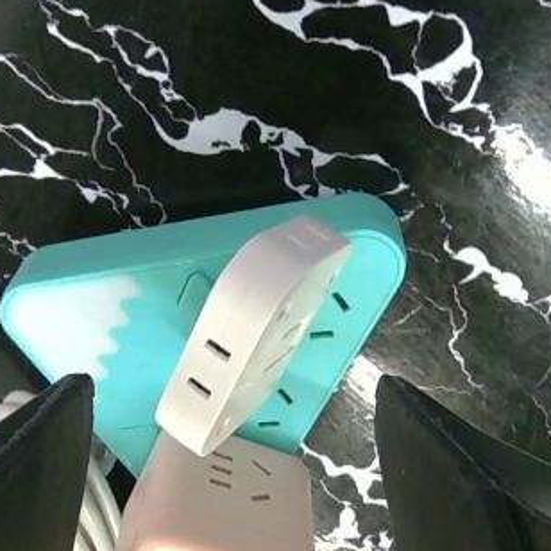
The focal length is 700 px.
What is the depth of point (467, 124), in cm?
22.3
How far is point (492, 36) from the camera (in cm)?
21.1
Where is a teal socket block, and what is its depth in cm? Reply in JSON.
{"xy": [108, 305], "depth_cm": 23.0}
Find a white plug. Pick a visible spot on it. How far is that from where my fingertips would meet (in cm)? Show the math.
Where the fingertips would meet: pixel (231, 394), depth ≈ 14.9 cm
White plug: pixel (271, 290), depth ≈ 16.5 cm
Ahead = object depth - fingertip depth = 16.5 - 14.9 = 1.6 cm
Right of the fingertips ≈ 0.9 cm
Down from the fingertips ≈ -2.2 cm
Total distance = √(ahead² + right² + down²) = √(1.6² + 0.9² + (-2.2)²) = 2.9 cm
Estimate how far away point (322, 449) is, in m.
0.288
